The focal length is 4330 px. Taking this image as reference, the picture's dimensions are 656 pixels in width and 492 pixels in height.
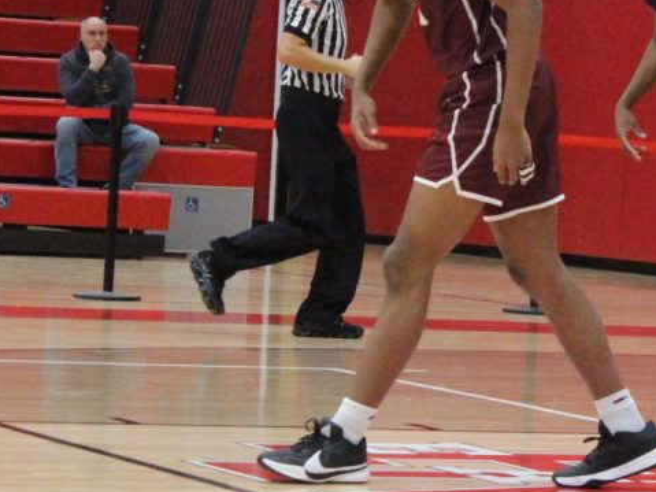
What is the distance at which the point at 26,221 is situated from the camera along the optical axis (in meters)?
29.5

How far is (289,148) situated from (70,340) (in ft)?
5.04

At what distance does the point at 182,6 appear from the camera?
119 feet

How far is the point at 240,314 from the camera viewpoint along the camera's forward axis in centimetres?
2158

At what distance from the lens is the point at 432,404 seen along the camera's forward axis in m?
14.5

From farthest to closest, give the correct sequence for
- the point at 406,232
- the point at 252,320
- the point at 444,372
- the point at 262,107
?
the point at 262,107, the point at 252,320, the point at 444,372, the point at 406,232

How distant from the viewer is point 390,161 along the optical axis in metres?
37.0

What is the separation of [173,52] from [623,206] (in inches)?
203

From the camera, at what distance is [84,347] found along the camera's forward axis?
17.4 m

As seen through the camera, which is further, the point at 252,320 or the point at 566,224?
the point at 566,224

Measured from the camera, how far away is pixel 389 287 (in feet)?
36.0

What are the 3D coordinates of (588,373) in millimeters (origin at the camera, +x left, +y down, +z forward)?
(-677, 331, 11270)

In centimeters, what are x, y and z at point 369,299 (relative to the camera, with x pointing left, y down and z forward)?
(-23, 30, 2465)

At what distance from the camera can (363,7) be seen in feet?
123

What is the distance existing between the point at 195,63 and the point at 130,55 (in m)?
0.54

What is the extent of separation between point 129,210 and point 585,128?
13.6 ft

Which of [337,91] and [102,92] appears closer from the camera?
[337,91]

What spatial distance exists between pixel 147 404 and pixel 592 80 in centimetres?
1846

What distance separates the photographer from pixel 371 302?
24.2 metres

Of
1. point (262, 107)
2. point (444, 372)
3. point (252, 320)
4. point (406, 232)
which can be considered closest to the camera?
point (406, 232)

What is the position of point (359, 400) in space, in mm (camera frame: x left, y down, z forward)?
(-79, 388, 10873)

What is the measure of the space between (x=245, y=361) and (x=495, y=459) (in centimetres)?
502
